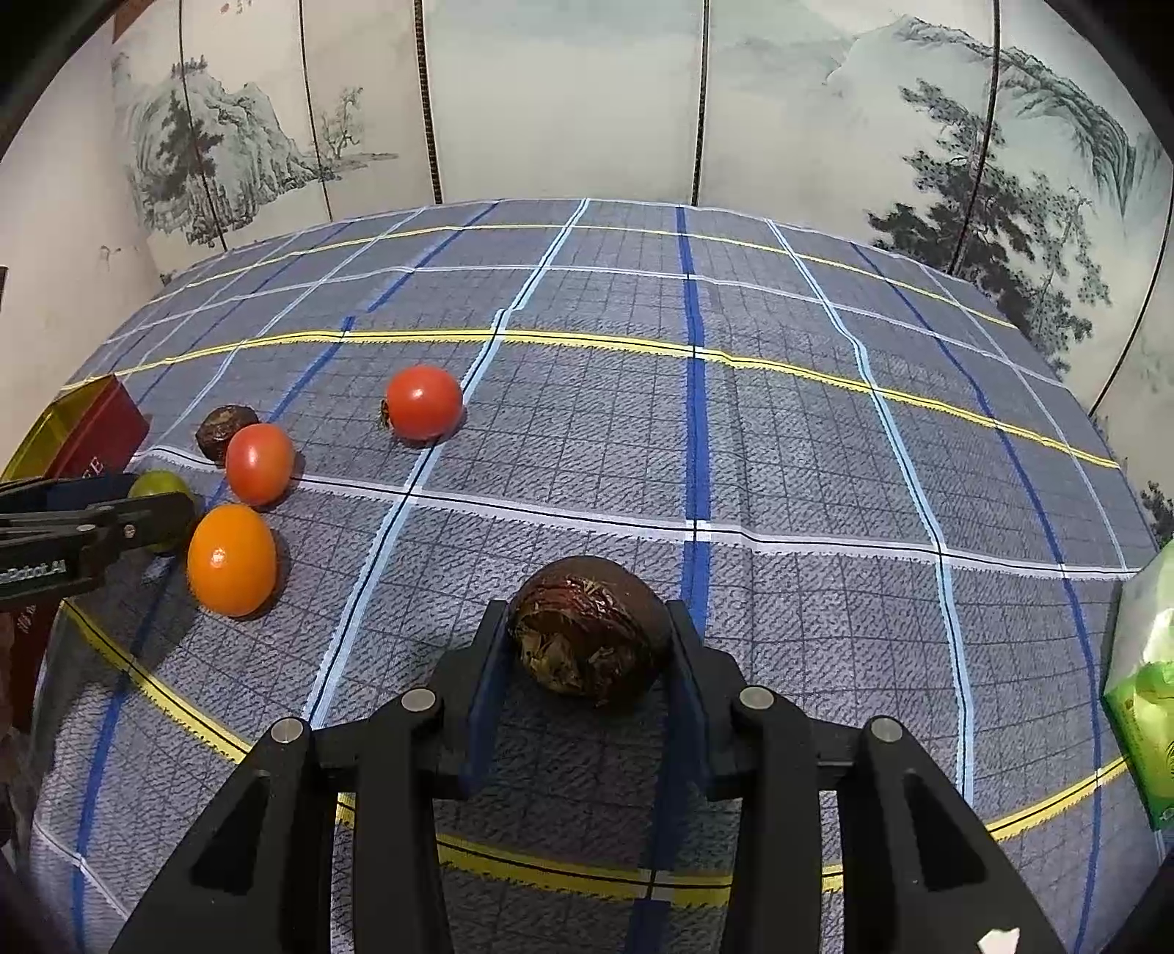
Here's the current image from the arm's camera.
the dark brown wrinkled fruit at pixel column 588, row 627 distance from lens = 9.1 cm
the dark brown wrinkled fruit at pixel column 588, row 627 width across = 3.7 cm
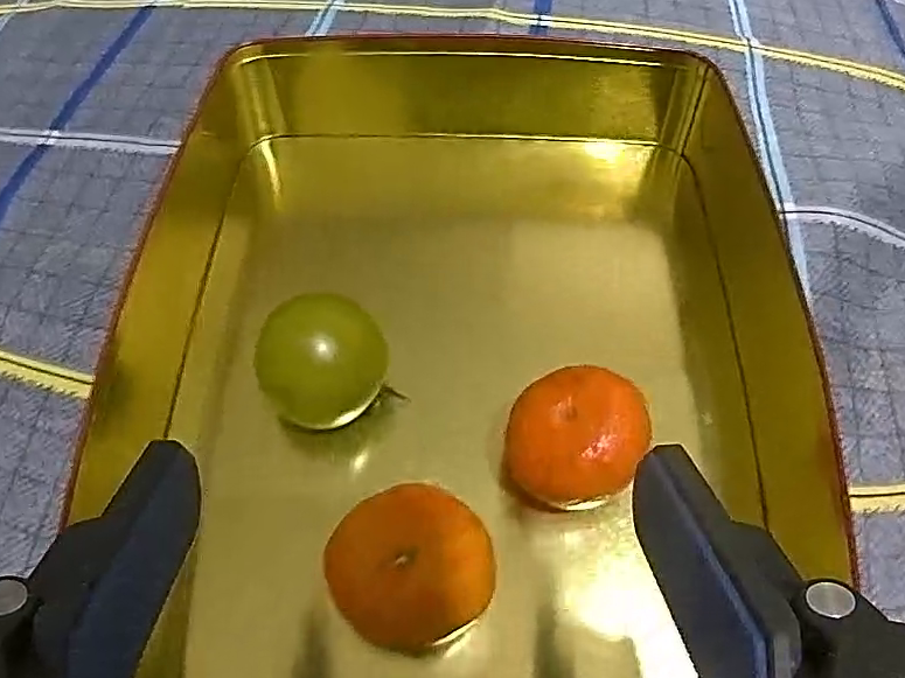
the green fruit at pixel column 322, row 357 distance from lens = 18.4 cm
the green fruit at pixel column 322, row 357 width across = 3.5 cm
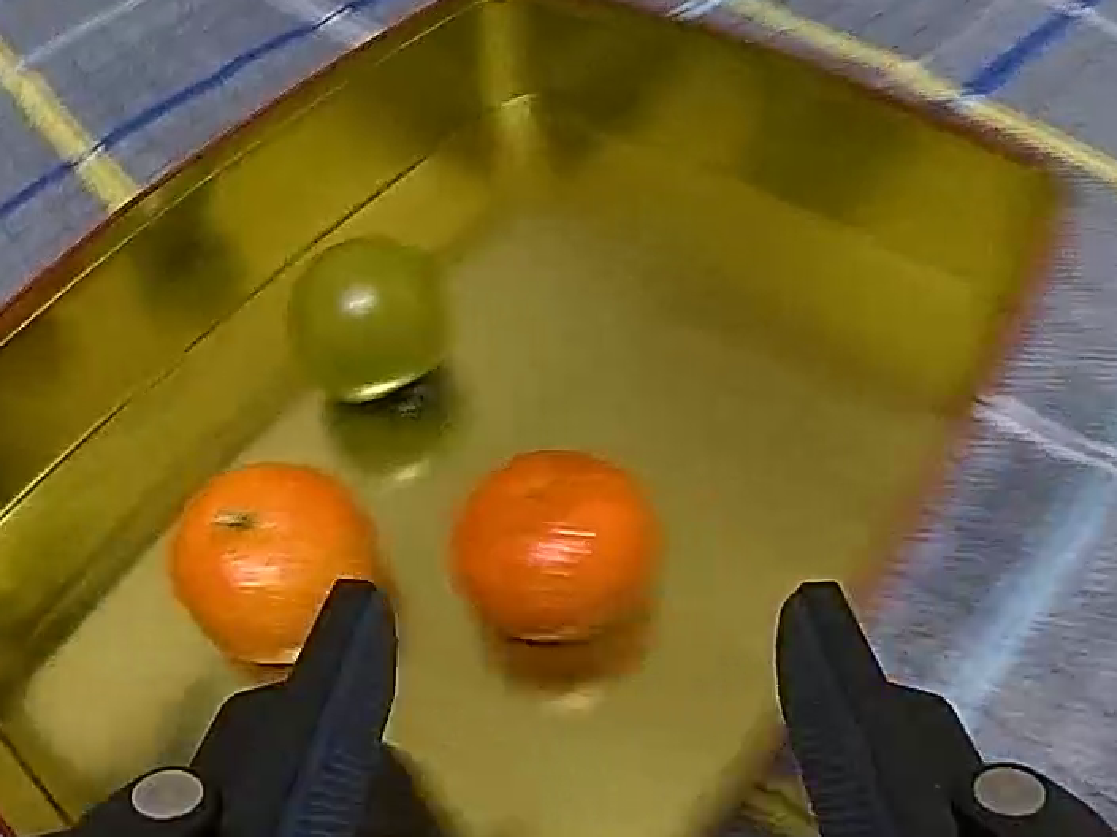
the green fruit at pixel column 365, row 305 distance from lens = 20.7 cm
